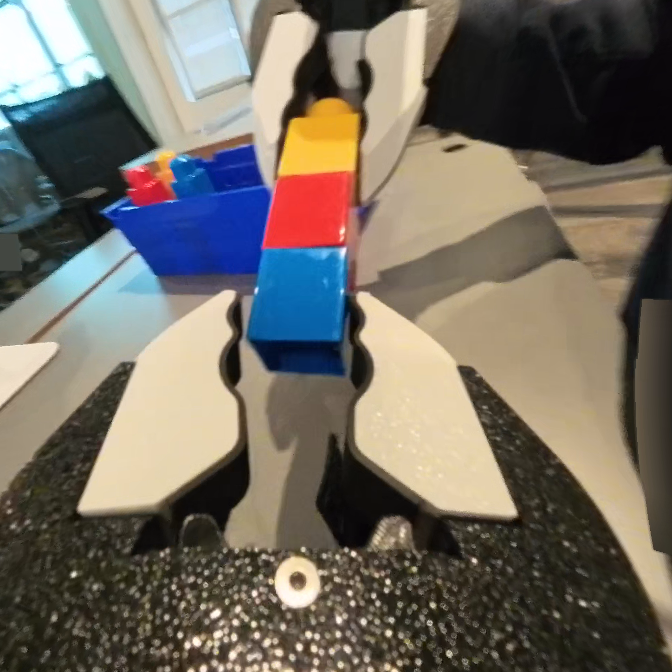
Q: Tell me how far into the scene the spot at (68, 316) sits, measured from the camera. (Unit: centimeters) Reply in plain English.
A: The spot at (68, 316) has a depth from the camera of 46.4 cm.
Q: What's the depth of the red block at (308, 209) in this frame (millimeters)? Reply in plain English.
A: The distance from the camera to the red block at (308, 209) is 138 mm.
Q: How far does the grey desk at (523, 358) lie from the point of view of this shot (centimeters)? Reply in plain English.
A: In this image, the depth of the grey desk at (523, 358) is roughly 25.3 cm.
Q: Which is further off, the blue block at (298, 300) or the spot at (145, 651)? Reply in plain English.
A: Comparing how far the blue block at (298, 300) and the spot at (145, 651) are from the camera, the farther is the blue block at (298, 300).
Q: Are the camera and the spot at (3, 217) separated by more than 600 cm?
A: Nope
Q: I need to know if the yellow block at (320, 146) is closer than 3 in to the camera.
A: Nope
